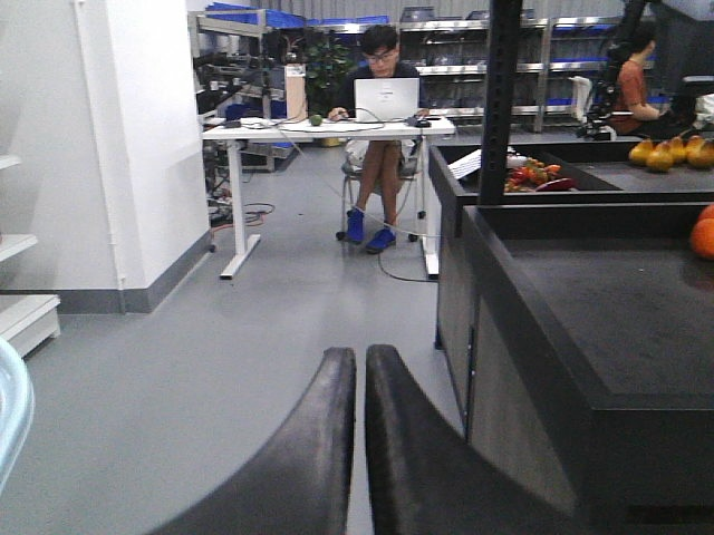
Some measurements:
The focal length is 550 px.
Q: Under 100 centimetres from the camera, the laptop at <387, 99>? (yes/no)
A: no
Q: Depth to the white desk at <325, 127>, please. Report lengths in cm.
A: Around 273.5 centimetres.
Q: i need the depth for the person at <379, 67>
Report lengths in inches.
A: It's 125.9 inches away.
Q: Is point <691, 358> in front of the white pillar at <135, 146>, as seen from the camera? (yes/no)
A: yes
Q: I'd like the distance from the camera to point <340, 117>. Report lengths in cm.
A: About 295.9 centimetres from the camera.
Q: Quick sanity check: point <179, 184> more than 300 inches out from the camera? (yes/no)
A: no
